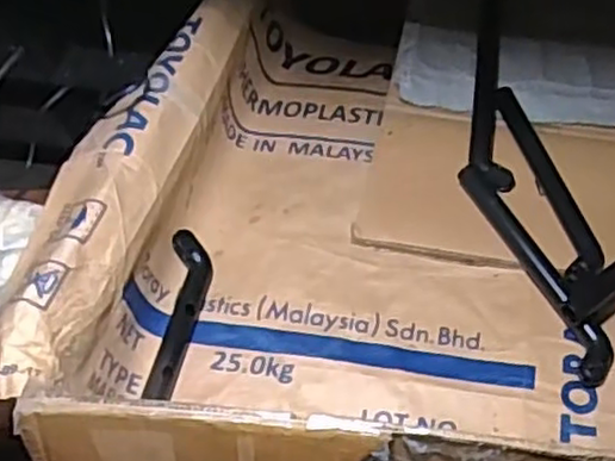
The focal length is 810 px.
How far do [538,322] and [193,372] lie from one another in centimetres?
31.4

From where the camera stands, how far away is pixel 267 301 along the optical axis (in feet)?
2.48

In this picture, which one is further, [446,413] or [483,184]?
[483,184]

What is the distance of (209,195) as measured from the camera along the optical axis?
0.83 metres

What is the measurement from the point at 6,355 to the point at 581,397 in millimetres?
454

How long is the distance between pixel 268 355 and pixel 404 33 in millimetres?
388

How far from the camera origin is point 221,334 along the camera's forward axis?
0.74m

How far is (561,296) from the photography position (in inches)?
27.67

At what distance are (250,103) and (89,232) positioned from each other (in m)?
0.31

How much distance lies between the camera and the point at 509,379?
693mm

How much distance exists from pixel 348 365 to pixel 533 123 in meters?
0.33

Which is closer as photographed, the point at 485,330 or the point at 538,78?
the point at 485,330

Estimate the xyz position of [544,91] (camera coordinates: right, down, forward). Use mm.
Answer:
(255, -151, 855)

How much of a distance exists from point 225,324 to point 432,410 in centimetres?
20.3

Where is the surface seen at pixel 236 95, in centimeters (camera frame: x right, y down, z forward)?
(-7.3, -14.0, 86.6)

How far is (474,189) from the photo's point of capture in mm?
782

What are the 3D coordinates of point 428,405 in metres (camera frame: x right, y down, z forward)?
(0.103, 0.150, 0.680)

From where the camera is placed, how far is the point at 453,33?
0.88 metres

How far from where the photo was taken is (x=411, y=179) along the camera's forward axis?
0.81m

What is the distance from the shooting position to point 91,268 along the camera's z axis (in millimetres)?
654

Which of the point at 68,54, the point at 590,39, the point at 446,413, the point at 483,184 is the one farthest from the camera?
the point at 68,54

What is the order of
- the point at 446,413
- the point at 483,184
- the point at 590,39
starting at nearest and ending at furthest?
the point at 446,413 → the point at 483,184 → the point at 590,39
